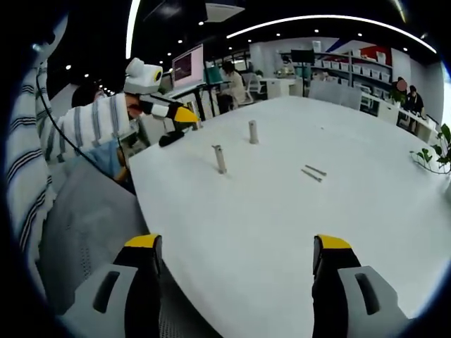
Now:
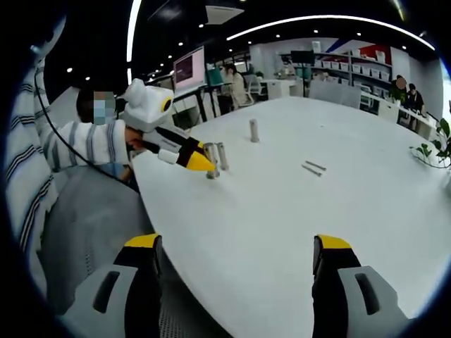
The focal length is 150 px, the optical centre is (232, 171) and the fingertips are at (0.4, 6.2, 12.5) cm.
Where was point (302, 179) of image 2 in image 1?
[302, 183]
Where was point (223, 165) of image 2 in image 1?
[221, 169]
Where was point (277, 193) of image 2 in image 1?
[277, 198]
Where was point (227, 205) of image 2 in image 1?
[225, 207]
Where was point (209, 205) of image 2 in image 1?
[207, 209]
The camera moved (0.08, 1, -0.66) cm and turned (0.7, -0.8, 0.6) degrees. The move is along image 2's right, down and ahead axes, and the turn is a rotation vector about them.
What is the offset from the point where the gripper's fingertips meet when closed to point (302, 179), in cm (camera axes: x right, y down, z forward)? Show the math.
Same point in image 1: (302, 183)
Lens distortion: small
Without the rotation = (302, 183) rotated by (-0.7, 0.8, -0.6) degrees = (305, 184)
Shift in y = 184 - 179 = 5 px, too small to triangulate
Estimated depth: about 26.7 cm
Right of the camera: about 13.5 cm
Down from the camera: about 1.6 cm
Offset = (right, down, depth) - fingertips = (13.5, 1.6, 26.7) - (0.4, 6.2, 12.5) = (13.1, -4.6, 14.2) cm
Would the fingertips close on that exact spot? no
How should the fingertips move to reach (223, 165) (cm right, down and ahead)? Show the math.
Same point in image 1: (221, 169)
Lens distortion: small
Without the rotation = (221, 169) rotated by (-0.7, 0.8, -0.6) degrees = (223, 171)
Shift in y = 171 - 165 = 6 px, too small to triangulate
Estimated depth: about 33.0 cm
Right of the camera = (x - centre x) * depth / focal length = (223 - 232) * 33.0 / 150 = -2.0 cm
Down from the camera = (y - centre y) * depth / focal length = (165 - 171) * 33.0 / 150 = -1.3 cm
Offset = (right, down, depth) - fingertips = (-2.0, -1.3, 33.0) - (0.4, 6.2, 12.5) = (-2.4, -7.5, 20.5) cm
Would the fingertips close on that exact spot? no
